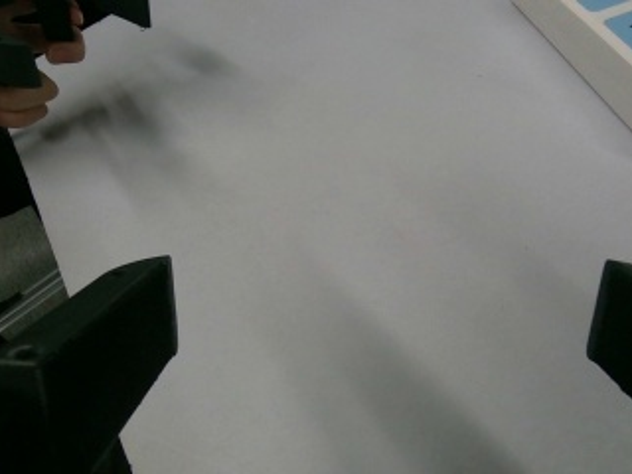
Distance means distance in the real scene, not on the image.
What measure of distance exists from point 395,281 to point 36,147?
0.329 meters

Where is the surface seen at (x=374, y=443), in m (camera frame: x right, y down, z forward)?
(0.021, 0.074, 0.153)

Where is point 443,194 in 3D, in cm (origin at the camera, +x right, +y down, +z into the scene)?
(6.2, -2.1, 20.5)

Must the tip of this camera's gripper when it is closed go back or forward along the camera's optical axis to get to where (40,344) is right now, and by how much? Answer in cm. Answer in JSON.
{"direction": "back", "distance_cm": 5.1}

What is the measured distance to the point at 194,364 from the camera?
19.7 cm

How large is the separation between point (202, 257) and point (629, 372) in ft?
0.642

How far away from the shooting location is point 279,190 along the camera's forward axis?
0.243 m

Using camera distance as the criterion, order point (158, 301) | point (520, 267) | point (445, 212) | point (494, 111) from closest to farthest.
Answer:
point (158, 301)
point (520, 267)
point (445, 212)
point (494, 111)

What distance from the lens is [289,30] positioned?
0.343 m

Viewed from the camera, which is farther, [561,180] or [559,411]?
[561,180]

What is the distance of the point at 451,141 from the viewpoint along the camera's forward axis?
0.728 feet

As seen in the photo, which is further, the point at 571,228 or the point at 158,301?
the point at 571,228

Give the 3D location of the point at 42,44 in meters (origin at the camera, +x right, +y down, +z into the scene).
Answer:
(-0.183, -0.130, 0.296)

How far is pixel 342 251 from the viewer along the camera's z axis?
20.5 cm

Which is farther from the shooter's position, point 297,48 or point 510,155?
point 297,48

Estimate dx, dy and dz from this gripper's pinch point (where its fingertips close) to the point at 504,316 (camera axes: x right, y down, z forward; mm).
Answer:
(59, 24, 50)

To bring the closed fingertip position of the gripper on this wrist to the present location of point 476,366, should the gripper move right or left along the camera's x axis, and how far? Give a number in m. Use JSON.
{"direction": "right", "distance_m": 0.045}

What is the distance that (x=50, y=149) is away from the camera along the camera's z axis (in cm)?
35.2

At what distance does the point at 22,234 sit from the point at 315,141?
1609mm

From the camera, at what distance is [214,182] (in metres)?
0.265

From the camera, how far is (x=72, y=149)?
342mm

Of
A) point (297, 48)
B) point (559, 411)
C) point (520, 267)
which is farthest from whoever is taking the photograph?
point (297, 48)

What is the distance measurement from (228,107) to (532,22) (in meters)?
0.205

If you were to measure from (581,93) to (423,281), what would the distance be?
131 millimetres

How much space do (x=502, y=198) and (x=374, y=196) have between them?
0.061 metres

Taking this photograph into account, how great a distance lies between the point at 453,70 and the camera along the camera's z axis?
0.832 ft

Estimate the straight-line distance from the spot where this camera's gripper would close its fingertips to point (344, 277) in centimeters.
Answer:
8.5
